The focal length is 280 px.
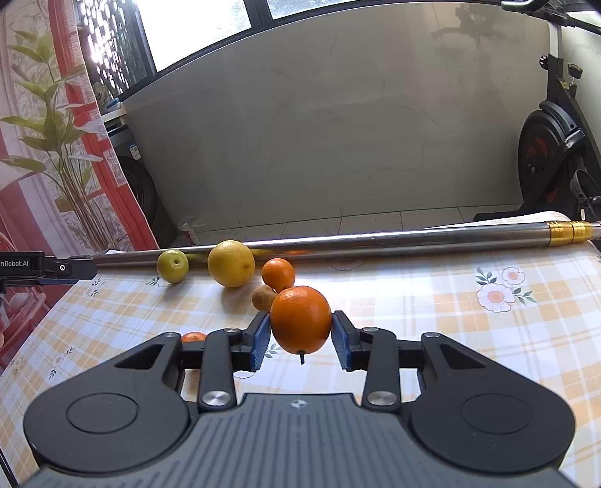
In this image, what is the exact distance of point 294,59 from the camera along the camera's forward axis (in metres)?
1.03

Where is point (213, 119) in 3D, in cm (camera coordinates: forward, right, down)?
(127.7, -43.4, -62.8)

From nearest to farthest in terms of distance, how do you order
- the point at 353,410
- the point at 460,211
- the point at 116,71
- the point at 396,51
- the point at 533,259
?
the point at 353,410 → the point at 533,259 → the point at 396,51 → the point at 460,211 → the point at 116,71

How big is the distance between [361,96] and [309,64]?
0.26 m

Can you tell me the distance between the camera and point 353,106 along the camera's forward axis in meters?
1.10

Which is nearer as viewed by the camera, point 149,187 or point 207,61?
point 207,61

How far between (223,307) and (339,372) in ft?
0.53

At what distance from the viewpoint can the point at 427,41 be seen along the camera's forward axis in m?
0.84

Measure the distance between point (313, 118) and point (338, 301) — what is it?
1.09 m

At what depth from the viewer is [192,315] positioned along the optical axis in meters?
0.31

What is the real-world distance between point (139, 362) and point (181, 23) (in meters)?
1.77

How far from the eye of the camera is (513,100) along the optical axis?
850 mm

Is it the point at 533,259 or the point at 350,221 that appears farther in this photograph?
the point at 350,221

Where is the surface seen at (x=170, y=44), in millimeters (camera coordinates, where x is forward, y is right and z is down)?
(1208, -755, -1166)

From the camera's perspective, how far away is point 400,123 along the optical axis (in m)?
1.08

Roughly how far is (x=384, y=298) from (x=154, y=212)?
1.58 meters

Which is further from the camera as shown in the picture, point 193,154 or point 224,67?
point 193,154

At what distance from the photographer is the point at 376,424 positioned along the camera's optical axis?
0.149 ft

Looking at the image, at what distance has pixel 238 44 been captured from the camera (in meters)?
1.03

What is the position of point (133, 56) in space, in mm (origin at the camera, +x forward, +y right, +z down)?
(1257, -1057, -1194)

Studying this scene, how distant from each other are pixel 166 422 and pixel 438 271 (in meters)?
0.28

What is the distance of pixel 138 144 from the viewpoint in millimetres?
1439

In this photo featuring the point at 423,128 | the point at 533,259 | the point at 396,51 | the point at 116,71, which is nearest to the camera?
the point at 533,259
